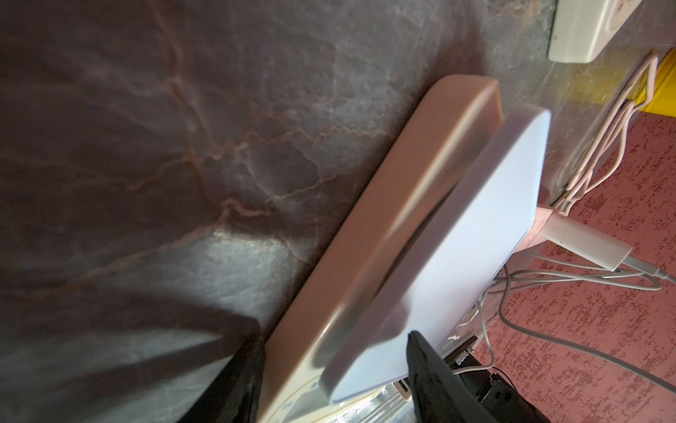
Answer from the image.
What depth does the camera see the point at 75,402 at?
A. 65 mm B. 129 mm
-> A. 65 mm
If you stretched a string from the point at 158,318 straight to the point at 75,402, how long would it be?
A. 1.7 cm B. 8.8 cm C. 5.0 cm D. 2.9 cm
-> D. 2.9 cm
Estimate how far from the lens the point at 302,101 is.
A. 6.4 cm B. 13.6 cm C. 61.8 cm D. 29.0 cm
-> A. 6.4 cm
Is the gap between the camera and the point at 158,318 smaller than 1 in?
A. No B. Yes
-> A. No
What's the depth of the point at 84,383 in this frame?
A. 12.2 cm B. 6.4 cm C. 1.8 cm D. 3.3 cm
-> B. 6.4 cm
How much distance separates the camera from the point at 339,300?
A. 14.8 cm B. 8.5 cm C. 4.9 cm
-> B. 8.5 cm
